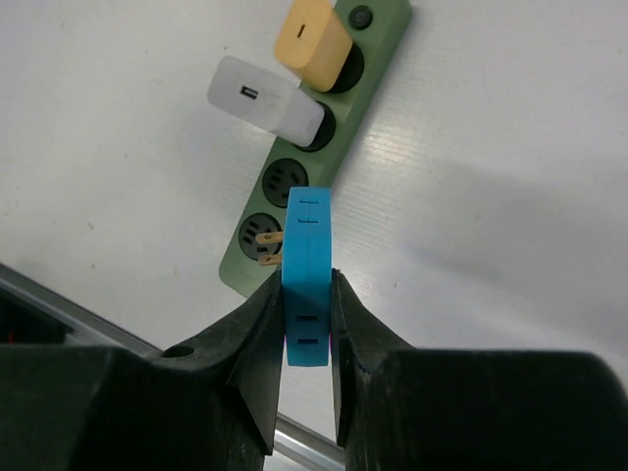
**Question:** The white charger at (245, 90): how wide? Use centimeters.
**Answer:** My estimate is 3.0cm.

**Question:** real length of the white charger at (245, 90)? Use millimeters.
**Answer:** It measures roughly 74mm.

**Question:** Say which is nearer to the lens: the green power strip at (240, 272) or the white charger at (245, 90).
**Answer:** The white charger sits closer.

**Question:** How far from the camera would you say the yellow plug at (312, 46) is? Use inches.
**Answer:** 8.9in.

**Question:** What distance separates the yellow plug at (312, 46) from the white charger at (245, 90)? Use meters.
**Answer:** Estimated: 0.047m.

